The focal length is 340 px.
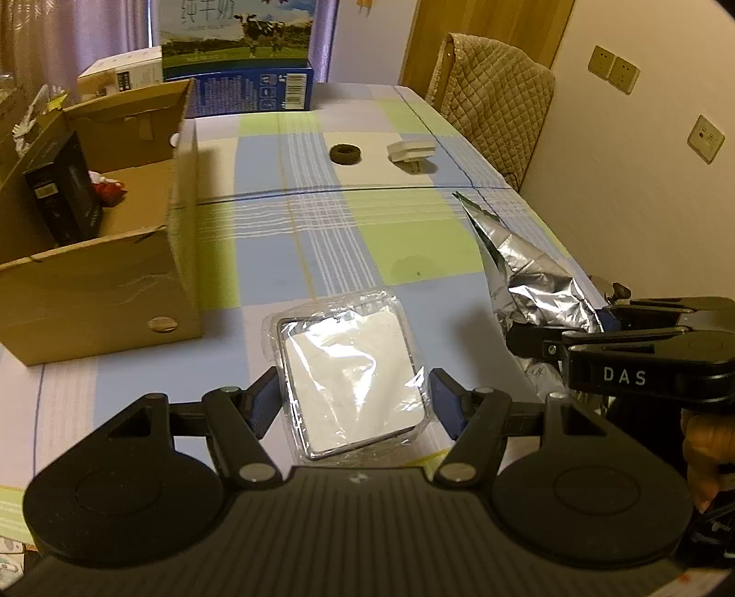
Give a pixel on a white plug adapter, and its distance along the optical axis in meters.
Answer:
(411, 150), 0.473 meters

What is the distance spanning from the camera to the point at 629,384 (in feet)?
0.339

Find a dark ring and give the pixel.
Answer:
[346, 154]

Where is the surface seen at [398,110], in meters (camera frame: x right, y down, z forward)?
(0.088, -0.390, 0.669)

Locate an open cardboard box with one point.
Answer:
(99, 239)

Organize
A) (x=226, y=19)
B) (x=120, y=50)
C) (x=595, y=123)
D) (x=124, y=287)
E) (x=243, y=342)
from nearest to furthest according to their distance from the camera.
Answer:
(x=124, y=287), (x=243, y=342), (x=226, y=19), (x=595, y=123), (x=120, y=50)

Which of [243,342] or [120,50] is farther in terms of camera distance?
[120,50]

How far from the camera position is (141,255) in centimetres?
18.9

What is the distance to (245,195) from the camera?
0.418 meters

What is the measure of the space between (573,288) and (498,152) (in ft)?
3.059

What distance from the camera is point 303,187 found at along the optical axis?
445mm

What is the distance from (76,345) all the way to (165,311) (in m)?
0.103

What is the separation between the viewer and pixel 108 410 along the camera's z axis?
0.219m

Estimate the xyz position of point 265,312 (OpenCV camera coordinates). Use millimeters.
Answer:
(-87, 21, 313)

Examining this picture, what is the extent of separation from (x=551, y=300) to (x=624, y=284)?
0.854 meters

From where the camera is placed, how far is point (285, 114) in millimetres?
584

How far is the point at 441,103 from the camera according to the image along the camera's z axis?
0.804 metres

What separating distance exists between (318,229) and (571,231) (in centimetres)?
88.8

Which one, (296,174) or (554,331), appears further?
(296,174)

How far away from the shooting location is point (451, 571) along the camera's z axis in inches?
1.40
